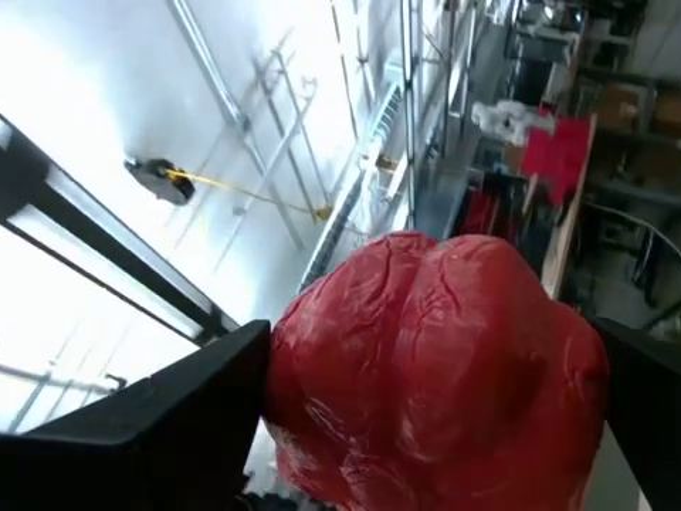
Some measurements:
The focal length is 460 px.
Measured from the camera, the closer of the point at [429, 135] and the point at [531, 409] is the point at [531, 409].
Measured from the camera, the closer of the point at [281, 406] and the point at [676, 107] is the point at [281, 406].
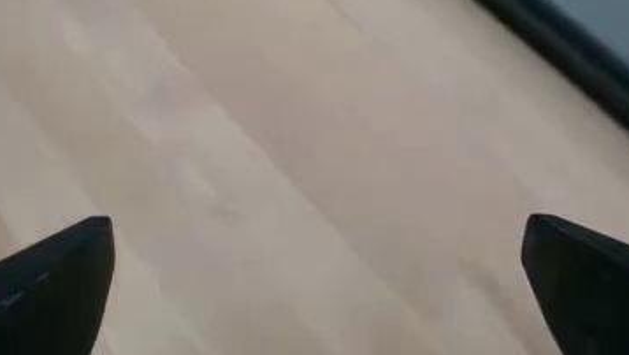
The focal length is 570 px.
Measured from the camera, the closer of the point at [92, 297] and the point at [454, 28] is the point at [92, 297].
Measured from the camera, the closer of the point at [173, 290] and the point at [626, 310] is the point at [626, 310].
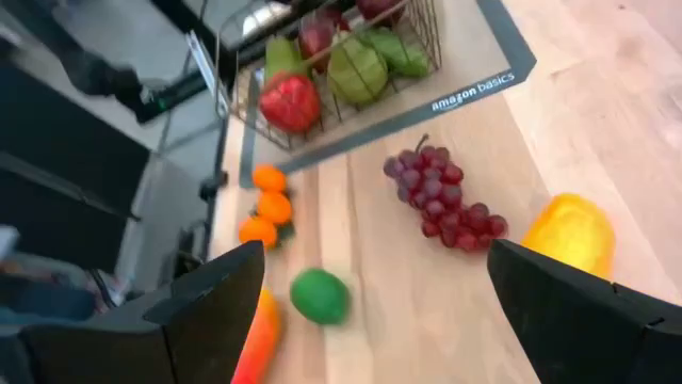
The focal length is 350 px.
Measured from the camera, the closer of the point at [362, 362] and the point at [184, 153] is the point at [362, 362].
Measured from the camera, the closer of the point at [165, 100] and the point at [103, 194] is the point at [165, 100].
